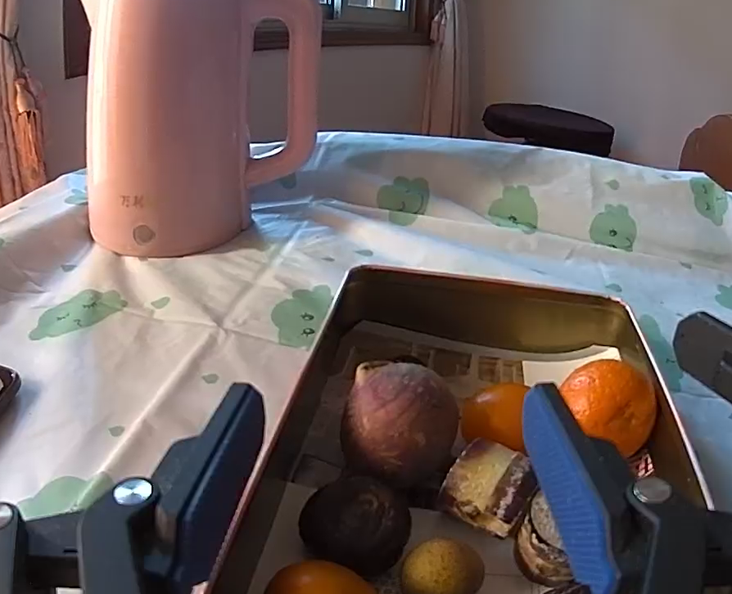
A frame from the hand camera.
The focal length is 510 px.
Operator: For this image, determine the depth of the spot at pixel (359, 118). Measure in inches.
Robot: Roughly 73.8 inches from the viewpoint.
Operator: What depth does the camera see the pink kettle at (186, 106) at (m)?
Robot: It's roughly 0.319 metres from the lens.
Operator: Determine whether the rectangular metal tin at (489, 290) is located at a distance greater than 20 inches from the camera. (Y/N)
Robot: N.
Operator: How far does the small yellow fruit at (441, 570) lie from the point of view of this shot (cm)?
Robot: 13.9 centimetres or so.
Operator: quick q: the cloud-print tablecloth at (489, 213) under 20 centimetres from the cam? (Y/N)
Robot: N.
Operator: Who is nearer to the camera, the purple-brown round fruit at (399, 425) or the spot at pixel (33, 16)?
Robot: The purple-brown round fruit at (399, 425) is the nearer one.
